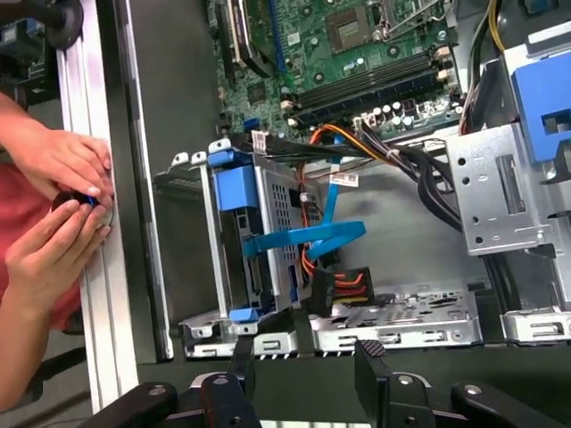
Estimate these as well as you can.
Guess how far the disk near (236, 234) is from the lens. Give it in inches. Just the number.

9.6

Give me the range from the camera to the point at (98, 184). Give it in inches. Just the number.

19.0

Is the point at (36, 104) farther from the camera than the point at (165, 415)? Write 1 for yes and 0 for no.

1

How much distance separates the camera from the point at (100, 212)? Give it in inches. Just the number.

18.8

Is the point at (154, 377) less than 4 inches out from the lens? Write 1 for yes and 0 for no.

0

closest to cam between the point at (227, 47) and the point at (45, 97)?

point at (227, 47)

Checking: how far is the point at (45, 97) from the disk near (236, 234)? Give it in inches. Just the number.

83.4

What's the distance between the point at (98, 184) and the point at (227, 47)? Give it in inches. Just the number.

9.9

